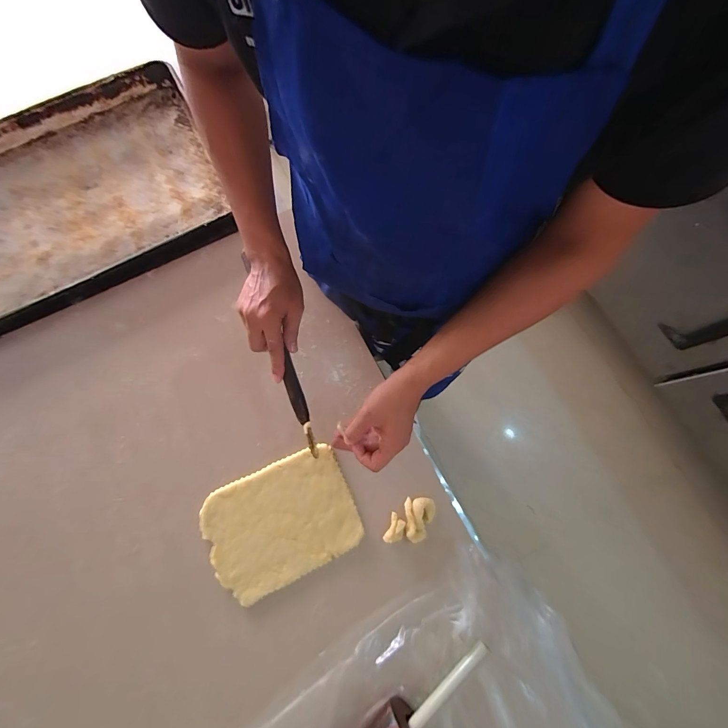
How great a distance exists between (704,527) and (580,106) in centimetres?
171.9

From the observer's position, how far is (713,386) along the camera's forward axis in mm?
1060

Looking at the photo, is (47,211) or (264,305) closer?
(264,305)

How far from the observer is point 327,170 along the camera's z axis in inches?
11.57

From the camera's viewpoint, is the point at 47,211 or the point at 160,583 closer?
the point at 160,583

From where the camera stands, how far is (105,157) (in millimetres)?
712

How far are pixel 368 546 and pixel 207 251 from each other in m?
0.585

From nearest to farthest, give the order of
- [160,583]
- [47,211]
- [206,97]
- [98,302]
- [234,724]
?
[206,97]
[234,724]
[160,583]
[98,302]
[47,211]

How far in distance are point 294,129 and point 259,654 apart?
63.8 centimetres

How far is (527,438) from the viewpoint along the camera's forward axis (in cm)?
141.5

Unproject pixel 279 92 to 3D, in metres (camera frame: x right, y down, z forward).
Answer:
(-0.063, -0.202, 0.261)

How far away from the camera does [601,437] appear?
1350mm

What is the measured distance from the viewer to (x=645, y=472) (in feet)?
4.373

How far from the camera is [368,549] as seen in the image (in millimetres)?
545

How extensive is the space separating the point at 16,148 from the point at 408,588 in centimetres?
110.1

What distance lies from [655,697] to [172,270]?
2.057 meters

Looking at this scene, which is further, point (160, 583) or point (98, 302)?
point (98, 302)

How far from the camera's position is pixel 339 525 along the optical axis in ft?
1.762

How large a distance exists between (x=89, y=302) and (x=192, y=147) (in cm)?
37.2

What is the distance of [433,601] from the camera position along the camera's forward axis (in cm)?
50.0

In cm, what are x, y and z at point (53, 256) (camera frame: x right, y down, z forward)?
(-59.0, -20.4, 66.4)

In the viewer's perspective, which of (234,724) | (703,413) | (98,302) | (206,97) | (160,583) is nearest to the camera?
(206,97)

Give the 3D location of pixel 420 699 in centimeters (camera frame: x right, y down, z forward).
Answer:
(7.6, 45.7, 47.6)
